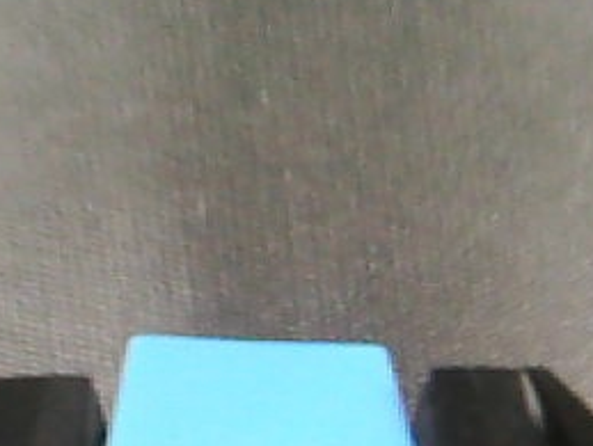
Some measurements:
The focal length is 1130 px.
Question: Depth estimate for pixel column 406, row 332, please. Use mm. Format: JSON
Answer: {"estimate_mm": 227}

Question: How far is pixel column 406, row 332 from pixel column 188, row 417, in mm? Format: JSON
Answer: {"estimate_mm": 129}

Question: From this vantage point, how far off is pixel column 587, row 120, in mm? Format: JSON
Answer: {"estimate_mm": 221}

Question: Looking at this photo, what's the depth of pixel column 188, row 417, in mm? Format: JSON
Answer: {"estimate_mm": 102}

Question: Are the camera and pixel column 282, row 30 separated by more than 100 mm? Format: JSON
Answer: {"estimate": true}

Question: How far is pixel column 49, row 8 from me, looking through this camera, in mm? Format: JSON
Answer: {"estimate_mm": 218}

